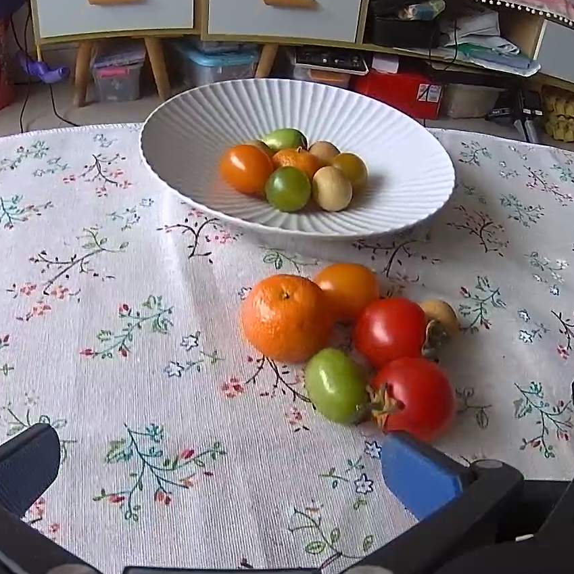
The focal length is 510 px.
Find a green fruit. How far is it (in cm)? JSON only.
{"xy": [336, 385], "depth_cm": 20.7}
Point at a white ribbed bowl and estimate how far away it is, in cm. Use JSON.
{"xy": [399, 124], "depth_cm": 34.6}
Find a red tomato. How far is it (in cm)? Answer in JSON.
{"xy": [416, 397], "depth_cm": 19.4}
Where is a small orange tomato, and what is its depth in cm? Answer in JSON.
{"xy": [348, 289], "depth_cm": 24.3}
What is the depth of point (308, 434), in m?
0.21
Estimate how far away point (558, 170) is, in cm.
40.7
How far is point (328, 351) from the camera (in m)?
0.22
